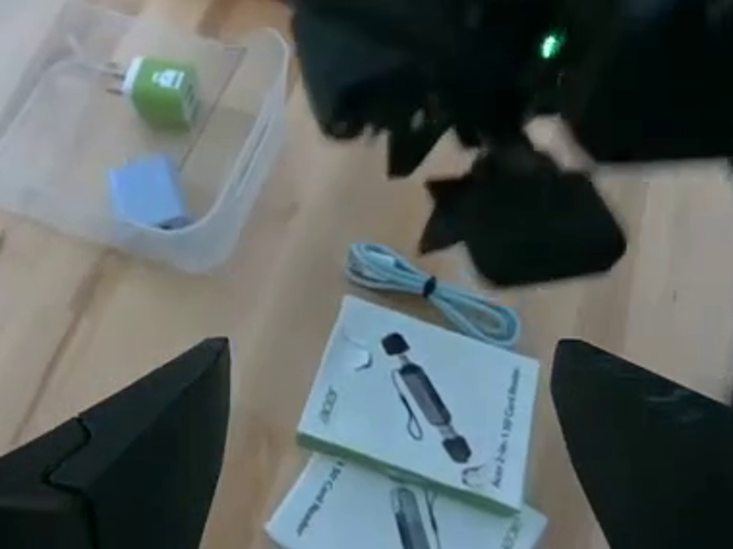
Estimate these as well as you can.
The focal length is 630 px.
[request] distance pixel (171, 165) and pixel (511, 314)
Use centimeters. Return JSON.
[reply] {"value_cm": 22.2}
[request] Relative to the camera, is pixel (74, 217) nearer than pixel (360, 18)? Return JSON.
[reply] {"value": false}
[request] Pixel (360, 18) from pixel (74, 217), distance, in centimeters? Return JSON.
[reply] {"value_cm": 24.9}
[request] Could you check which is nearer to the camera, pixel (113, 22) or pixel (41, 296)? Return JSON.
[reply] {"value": "pixel (41, 296)"}
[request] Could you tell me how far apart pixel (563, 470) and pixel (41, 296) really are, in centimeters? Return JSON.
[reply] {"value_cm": 31.8}
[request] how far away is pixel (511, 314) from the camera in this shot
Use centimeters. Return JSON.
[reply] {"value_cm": 37.0}
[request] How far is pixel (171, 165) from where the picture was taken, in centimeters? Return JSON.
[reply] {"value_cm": 37.4}
